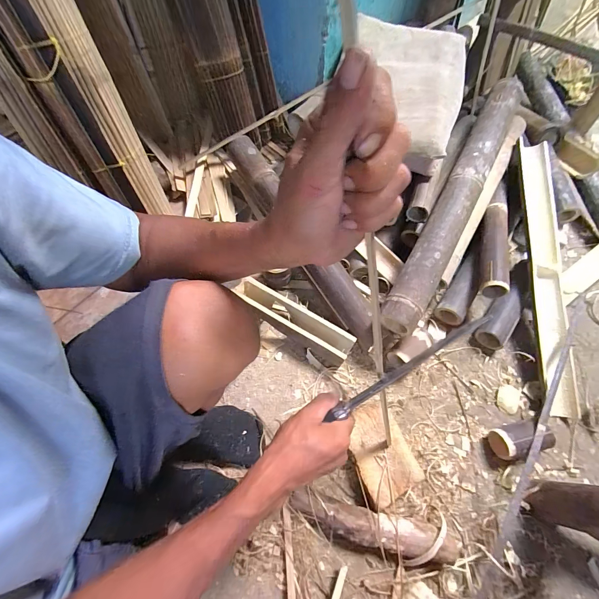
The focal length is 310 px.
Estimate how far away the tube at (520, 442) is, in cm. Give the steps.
Edge pixels: (491, 451), (550, 430)
Actual size ≈ 12.6 cm
Size in the image = √((550 − 491)² + (451 − 430)²) = 63 px
Depth = focal length × actual size ÷ size in the image = 310 × 12.6 ÷ 63 = 62.0 cm
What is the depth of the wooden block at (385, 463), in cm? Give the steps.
Edge pixels: (356, 410), (402, 496)
Actual size ≈ 19.5 cm
Size in the image = √((402 − 356)² + (496 − 410)²) = 98 px
Depth = focal length × actual size ÷ size in the image = 310 × 19.5 ÷ 98 = 61.7 cm
